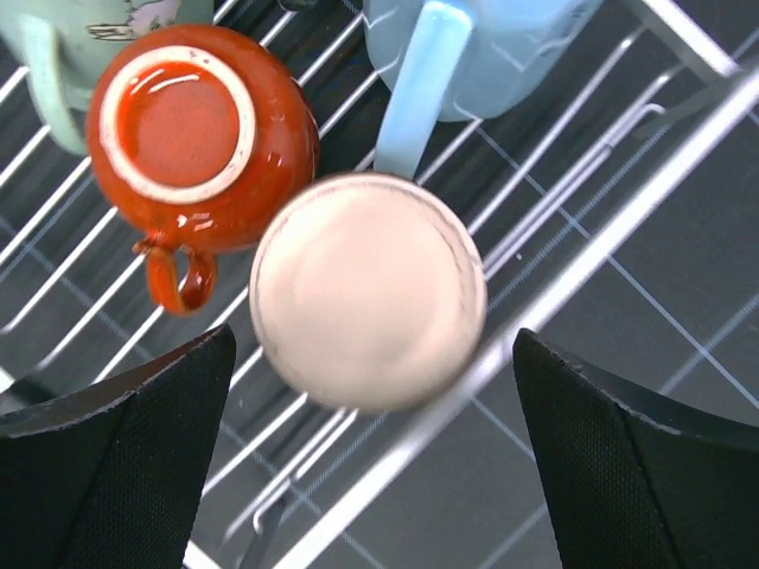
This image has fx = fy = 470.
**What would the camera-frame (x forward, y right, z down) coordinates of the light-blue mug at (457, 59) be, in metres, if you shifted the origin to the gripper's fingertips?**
(-0.019, 0.024, -0.081)

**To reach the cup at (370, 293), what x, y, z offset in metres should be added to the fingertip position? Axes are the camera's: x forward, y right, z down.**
(-0.026, 0.000, -0.016)

